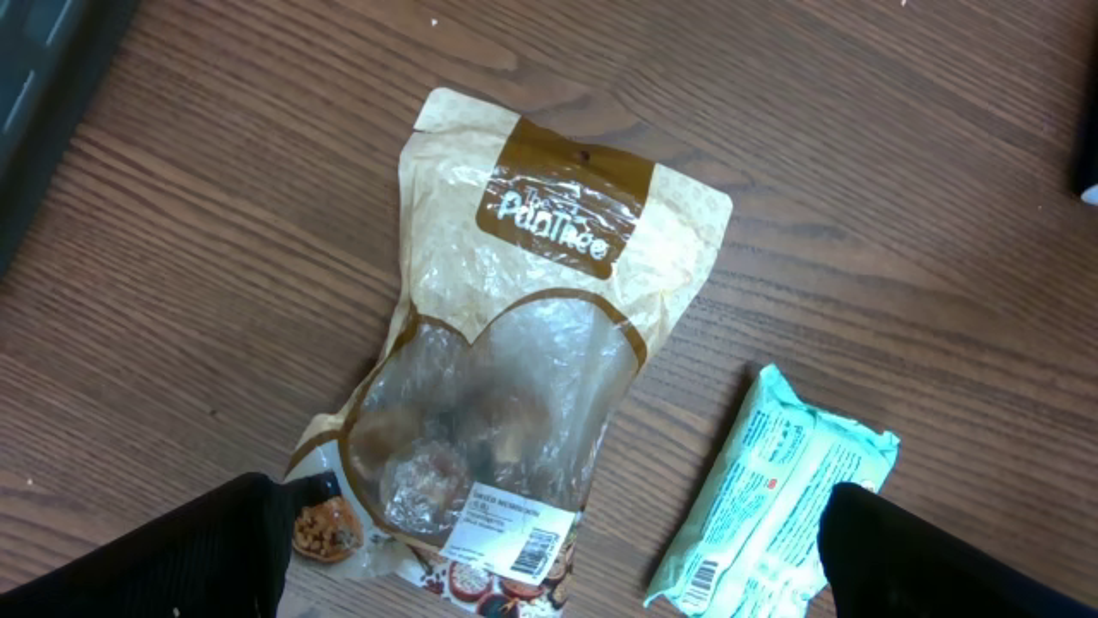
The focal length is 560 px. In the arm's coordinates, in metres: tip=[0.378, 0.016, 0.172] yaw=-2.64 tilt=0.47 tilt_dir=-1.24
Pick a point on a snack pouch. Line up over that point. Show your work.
Snack pouch: at (561, 234)
Spot straight below the gripper: (519, 390)
Offset right in the image ≈ 0.019 m
Offset up in the image ≈ 0.070 m
Image right, in the arm's axes = (cos(yaw), sin(yaw)) = (cos(-2.64), sin(-2.64)) = (-0.877, -0.481)
Image up, in the arm's axes = (-sin(yaw), cos(yaw)) = (0.481, -0.877)
Move = offset right × image right + offset up × image up = 0.019 × (-0.877, -0.481) + 0.070 × (0.481, -0.877) = (0.017, -0.071) m
Goal = tip + move = (0.378, 0.016) + (0.017, -0.071) = (0.395, -0.055) m
Length of the move = √(0.017² + (-0.071)²) = 0.073 m
Lined up before moving (within 0.02 m)? 0.073 ≥ 0.02, so no
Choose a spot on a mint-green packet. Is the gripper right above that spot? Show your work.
Mint-green packet: at (742, 569)
Spot straight below the gripper: (519, 390)
Offset right in the image ≈ 0.107 m
Offset up in the image ≈ -0.086 m
Image right, in the arm's axes = (cos(yaw), sin(yaw)) = (cos(-2.64), sin(-2.64)) = (-0.877, -0.481)
Image up, in the arm's axes = (-sin(yaw), cos(yaw)) = (0.481, -0.877)
Move = offset right × image right + offset up × image up = 0.107 × (-0.877, -0.481) + (-0.086) × (0.481, -0.877) = (-0.135, 0.024) m
Goal = tip + move = (0.378, 0.016) + (-0.135, 0.024) = (0.243, 0.040) m
Length of the move = √((-0.135)² + 0.024²) = 0.137 m
Lined up (within 0.02 m)? 0.137 ≥ 0.02, so no
